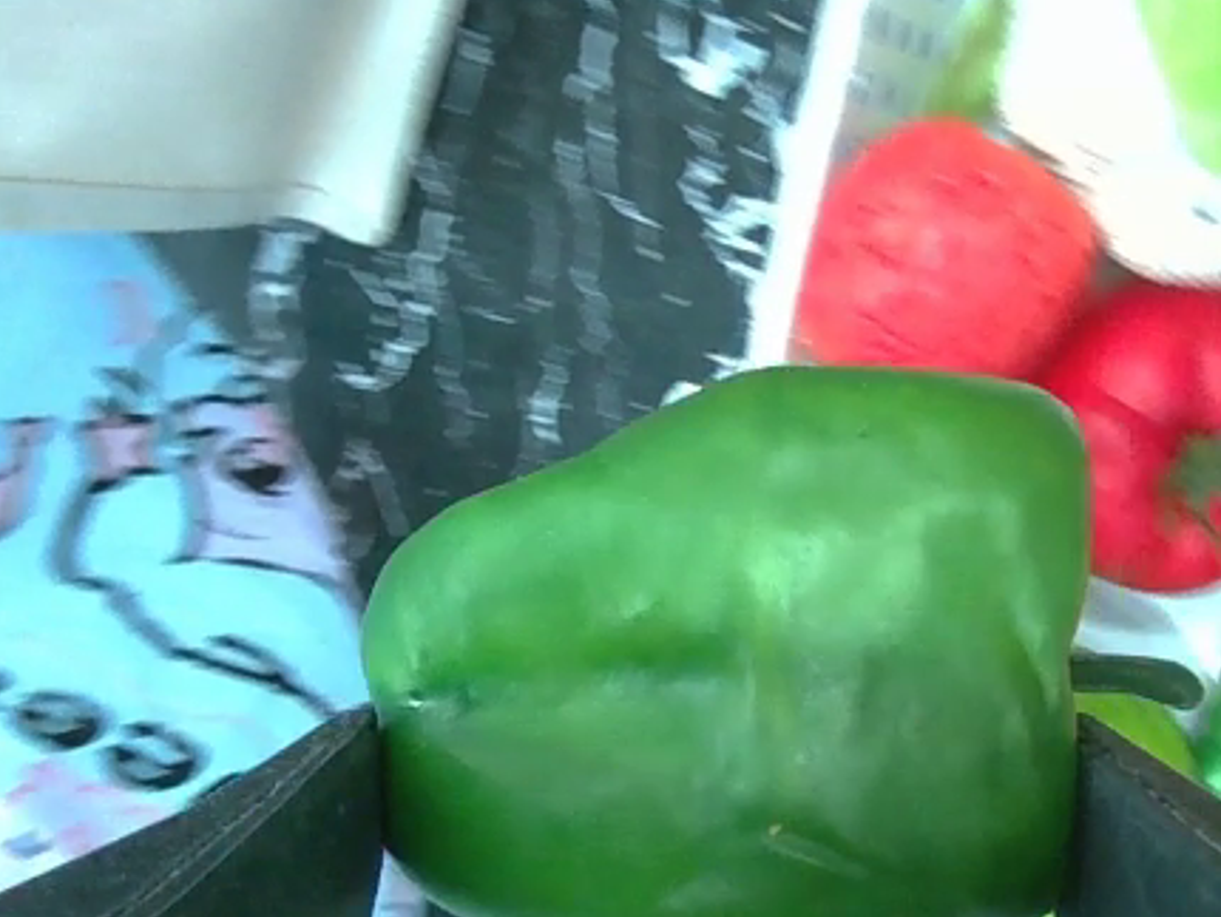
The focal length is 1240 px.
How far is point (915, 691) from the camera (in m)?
0.121
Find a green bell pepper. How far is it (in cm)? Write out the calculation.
Pixel: (736, 651)
Opposite edges: (367, 671), (1071, 671)
Size in the image = 1071 - 367 = 704 px
Actual size ≈ 7.6 cm
Distance = focal length · actual size / size in the image = 1240 · 7.6 / 704 = 13.4 cm
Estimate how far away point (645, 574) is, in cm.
12.6
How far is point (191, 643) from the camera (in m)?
0.358
